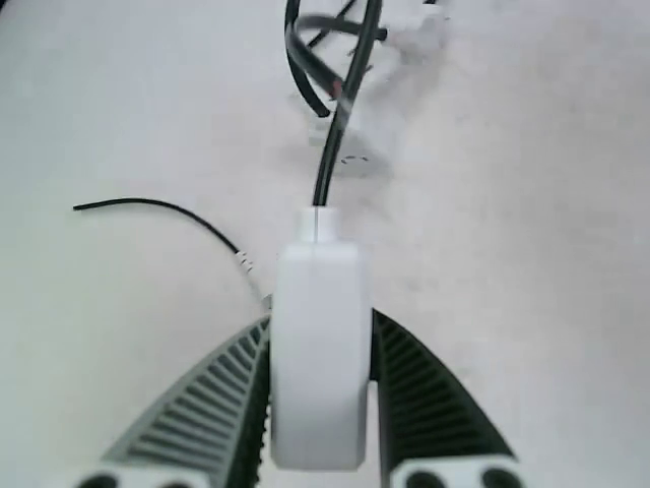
### Is the white block located at (317, 390) or is the spot at (575, 70) the farther one from the camera?
The spot at (575, 70)

### Is the spot at (539, 260) or is the spot at (112, 186) the farther one from the camera?
The spot at (112, 186)

### Is the spot at (360, 366) or is the spot at (274, 135) the farther one from the camera?
The spot at (274, 135)

### Is the spot at (470, 24) or is the spot at (15, 403) the farther one from the camera?
The spot at (15, 403)

### Could you work out the distance between the white block located at (317, 390) and the spot at (470, 24) (m)? A rough figure will do.
0.21 metres

### Please estimate how far the spot at (274, 135) lies from the spot at (360, 366). Use m. A rough figure will do.
0.19 metres

